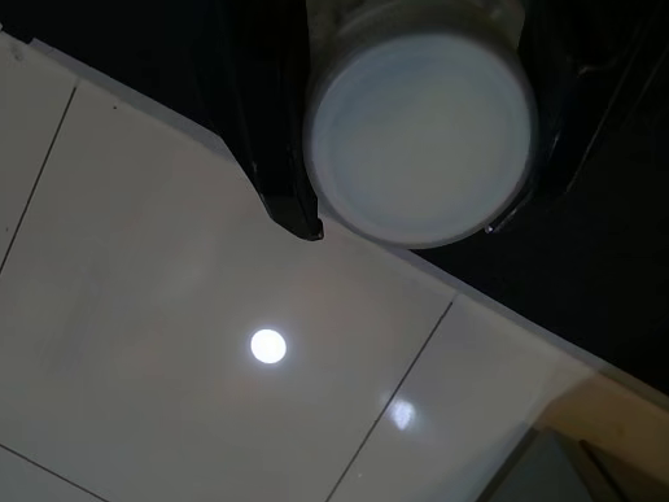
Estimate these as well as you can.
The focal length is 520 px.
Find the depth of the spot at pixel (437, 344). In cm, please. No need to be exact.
75

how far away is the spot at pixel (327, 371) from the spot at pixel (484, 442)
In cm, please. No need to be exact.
27

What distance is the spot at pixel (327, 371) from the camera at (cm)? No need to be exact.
78

